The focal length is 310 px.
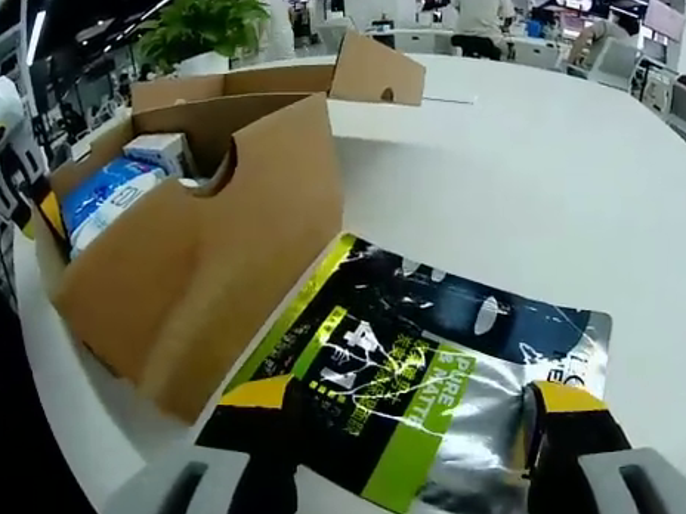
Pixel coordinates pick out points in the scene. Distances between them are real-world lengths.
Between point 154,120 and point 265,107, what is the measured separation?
0.562 feet

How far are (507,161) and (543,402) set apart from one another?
9.37 inches

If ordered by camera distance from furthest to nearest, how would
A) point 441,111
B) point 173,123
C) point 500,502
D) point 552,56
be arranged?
1. point 552,56
2. point 441,111
3. point 173,123
4. point 500,502

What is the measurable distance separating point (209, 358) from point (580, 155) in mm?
371

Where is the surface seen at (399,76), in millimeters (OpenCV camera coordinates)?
(37, -134, 200)

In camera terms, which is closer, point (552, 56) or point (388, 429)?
point (388, 429)

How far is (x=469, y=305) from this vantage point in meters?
0.141

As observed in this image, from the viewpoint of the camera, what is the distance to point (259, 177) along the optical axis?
0.127m

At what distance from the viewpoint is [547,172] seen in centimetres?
23.2

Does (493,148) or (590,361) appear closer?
(590,361)

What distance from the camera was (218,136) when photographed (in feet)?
0.689

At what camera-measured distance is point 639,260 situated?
14.1 centimetres

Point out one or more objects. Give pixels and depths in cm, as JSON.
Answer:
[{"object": "white table", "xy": [569, 210], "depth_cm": 18.9}, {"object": "black-and-green foil pouch", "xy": [444, 387], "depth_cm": 11.5}]

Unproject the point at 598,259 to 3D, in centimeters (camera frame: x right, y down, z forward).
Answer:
(16.1, 0.3, 15.0)

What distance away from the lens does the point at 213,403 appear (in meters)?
0.129

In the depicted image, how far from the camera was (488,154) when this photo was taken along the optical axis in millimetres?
266

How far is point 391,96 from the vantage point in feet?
0.670

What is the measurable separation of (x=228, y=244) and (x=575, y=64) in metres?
2.722
